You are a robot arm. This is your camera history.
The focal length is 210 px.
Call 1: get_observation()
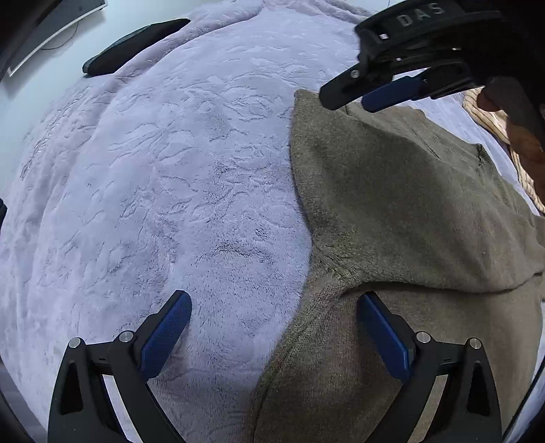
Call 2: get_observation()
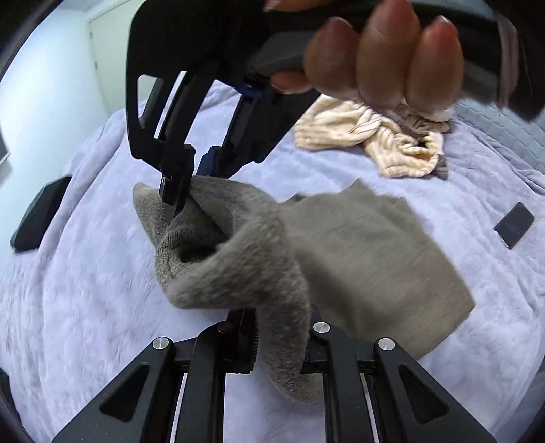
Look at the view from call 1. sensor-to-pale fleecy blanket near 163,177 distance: 0.143 m
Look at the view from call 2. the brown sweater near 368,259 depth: 0.254 m
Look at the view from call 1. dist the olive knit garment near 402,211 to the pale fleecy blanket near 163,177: 0.180 m
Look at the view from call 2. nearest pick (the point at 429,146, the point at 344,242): the point at 344,242
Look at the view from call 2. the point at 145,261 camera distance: 0.269 m
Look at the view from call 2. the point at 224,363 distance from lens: 0.066 m
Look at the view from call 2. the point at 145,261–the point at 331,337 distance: 0.290 m
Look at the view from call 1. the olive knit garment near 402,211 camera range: 0.130 m
